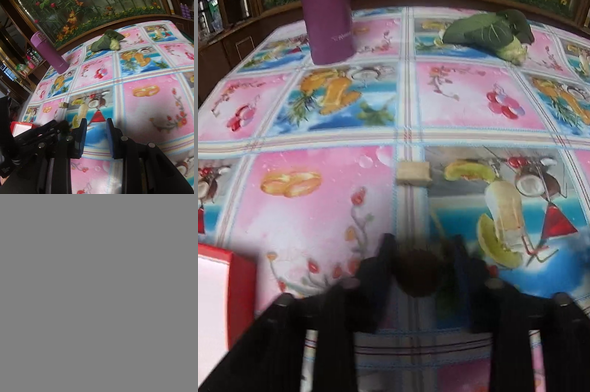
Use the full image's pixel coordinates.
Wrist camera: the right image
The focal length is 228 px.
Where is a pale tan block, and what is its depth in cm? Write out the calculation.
Pixel: (413, 172)
Edge pixels: (396, 173), (430, 174)
Apparent span = sqrt((430 - 396)^2 + (174 - 173)^2) = 34 px
Physical span: about 2.1 cm
Distance from the camera = focal length * physical span / apparent span = 228 * 2.1 / 34 = 14.1 cm
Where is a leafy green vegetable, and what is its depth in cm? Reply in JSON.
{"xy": [492, 32], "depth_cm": 26.0}
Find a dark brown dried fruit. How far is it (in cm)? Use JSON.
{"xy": [418, 273], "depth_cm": 10.2}
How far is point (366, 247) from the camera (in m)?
0.127
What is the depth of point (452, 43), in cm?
30.1
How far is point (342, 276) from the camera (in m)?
0.116
